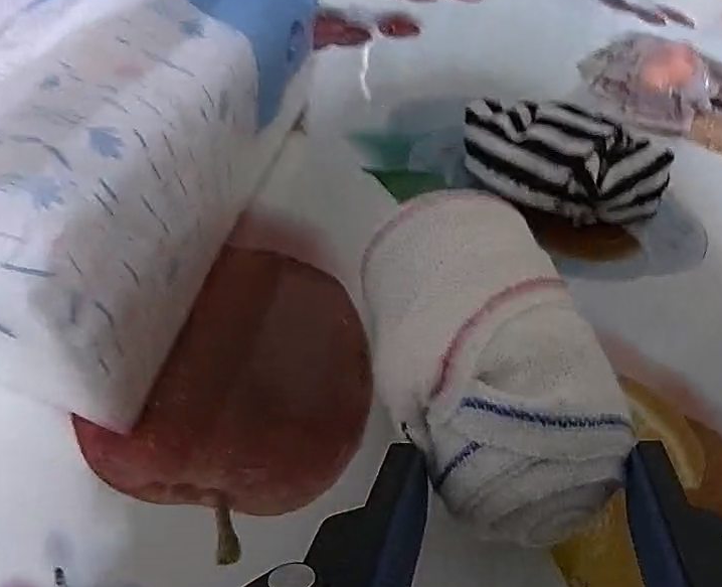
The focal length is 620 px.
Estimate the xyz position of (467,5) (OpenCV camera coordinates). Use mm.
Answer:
(47, -146, 289)

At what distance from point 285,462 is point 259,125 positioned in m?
0.095

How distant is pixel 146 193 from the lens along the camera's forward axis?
0.412ft

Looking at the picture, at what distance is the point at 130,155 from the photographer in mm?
122

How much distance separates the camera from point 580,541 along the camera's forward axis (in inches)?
5.36

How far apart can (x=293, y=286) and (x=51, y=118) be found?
0.086 meters

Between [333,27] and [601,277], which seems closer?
[601,277]

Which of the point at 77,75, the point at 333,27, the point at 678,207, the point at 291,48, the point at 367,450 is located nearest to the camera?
the point at 77,75

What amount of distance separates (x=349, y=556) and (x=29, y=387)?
0.107m

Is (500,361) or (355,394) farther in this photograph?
(355,394)

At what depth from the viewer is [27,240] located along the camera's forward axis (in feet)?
0.345

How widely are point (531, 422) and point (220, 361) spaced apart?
9.1cm

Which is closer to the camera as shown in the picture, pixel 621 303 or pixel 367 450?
pixel 367 450

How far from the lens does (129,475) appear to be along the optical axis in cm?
14.4

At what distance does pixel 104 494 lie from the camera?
5.54 inches

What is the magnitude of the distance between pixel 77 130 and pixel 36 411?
0.079 meters

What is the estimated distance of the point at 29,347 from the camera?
0.120 m

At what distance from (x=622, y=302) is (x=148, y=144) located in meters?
0.143

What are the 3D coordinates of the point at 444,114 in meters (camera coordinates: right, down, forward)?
(0.030, -0.069, 0.230)

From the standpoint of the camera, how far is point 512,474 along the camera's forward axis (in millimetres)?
104

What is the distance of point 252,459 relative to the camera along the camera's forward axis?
148 millimetres

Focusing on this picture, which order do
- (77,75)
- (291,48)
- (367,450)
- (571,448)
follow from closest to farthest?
(571,448) → (77,75) → (367,450) → (291,48)

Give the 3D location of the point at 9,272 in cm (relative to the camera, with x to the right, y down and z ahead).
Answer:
(-6.9, -0.4, 10.6)
